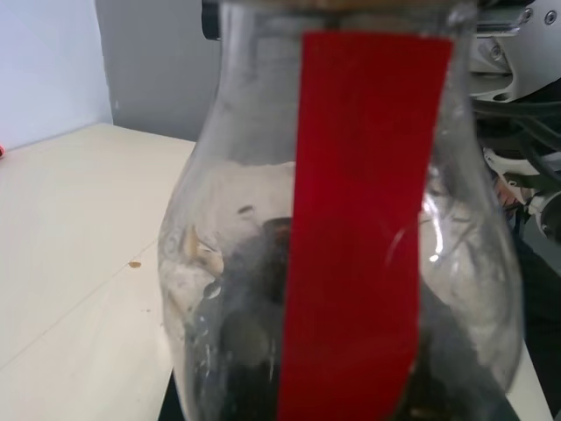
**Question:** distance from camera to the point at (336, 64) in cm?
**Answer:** Maybe 9.1 centimetres.

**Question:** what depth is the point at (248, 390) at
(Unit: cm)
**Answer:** Maybe 6.3 centimetres.

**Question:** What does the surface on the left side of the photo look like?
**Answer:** It is a pale, cream-coloured flat surface with a few small brown marks.

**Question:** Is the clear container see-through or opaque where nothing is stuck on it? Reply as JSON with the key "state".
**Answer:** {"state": "see-through"}

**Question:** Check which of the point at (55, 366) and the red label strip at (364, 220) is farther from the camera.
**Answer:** I think the point at (55, 366).

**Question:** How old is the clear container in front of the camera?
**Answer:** I can't tell its age from a photo.

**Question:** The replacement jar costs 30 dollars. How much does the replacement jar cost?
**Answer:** The replacement jar costs 30 dollars.

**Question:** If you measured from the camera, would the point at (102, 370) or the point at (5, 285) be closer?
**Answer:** The point at (102, 370), it seems.

